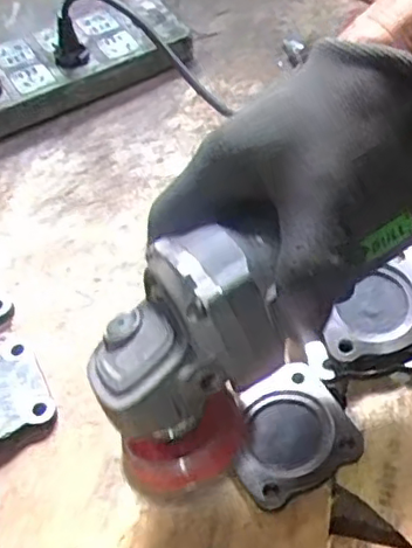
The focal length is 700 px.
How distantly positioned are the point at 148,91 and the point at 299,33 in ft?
0.493

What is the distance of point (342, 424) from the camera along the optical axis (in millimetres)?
400

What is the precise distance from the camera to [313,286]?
29.6cm

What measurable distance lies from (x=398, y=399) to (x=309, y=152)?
0.178 m

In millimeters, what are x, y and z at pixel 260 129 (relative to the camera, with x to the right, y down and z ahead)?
(24, -64, 308)

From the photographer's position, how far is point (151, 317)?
0.323m

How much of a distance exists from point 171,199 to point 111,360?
0.079 metres

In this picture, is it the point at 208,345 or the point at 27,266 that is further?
the point at 27,266

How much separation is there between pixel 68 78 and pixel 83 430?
319mm

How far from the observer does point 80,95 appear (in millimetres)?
608

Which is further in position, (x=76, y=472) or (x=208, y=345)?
(x=76, y=472)

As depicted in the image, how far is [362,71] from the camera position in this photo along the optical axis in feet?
0.985

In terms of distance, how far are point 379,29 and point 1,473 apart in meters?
0.319

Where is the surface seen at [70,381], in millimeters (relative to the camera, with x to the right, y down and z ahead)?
(-85, 68, 451)

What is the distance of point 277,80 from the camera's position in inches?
24.26

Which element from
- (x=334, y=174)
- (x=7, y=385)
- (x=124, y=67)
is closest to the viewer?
(x=334, y=174)

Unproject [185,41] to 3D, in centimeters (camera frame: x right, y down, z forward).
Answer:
(-1.9, -21.0, 62.9)

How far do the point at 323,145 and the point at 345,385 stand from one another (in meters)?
0.174

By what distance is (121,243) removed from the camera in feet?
1.691

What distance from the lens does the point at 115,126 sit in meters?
0.602

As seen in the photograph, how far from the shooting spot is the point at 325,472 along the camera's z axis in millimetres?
382

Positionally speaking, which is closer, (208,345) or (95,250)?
(208,345)

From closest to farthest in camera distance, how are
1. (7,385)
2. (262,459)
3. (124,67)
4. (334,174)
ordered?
1. (334,174)
2. (262,459)
3. (7,385)
4. (124,67)
